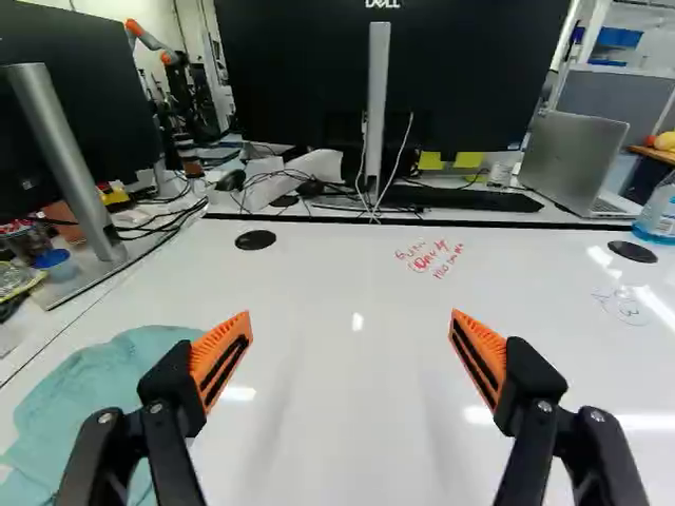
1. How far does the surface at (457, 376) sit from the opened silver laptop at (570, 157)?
roughly 0.727m
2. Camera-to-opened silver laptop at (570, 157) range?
Its depth is about 0.666m.
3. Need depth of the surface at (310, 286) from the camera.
0.436m from the camera.
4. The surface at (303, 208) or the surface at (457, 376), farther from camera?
The surface at (303, 208) is the more distant one.
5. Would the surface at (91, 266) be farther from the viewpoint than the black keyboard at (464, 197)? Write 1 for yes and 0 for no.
0
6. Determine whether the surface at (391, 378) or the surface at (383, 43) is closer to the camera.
Looks like the surface at (391, 378).
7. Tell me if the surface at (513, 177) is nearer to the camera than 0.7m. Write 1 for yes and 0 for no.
0
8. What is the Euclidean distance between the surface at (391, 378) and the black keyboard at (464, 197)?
0.573m
